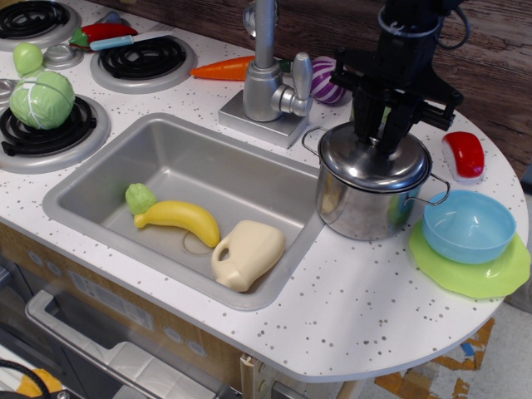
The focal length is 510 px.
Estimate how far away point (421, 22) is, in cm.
32.3
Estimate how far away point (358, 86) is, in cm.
38.6
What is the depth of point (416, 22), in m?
0.323
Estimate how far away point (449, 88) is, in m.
0.361
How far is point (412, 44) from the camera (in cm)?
33.7
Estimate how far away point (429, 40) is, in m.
0.351
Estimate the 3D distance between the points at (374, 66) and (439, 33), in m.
0.051
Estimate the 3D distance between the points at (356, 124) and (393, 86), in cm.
5.3
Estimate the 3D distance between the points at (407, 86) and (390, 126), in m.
0.037
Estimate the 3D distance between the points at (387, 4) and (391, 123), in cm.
9.0
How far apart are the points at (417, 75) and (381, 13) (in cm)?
5.6
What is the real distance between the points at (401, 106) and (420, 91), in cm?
1.8
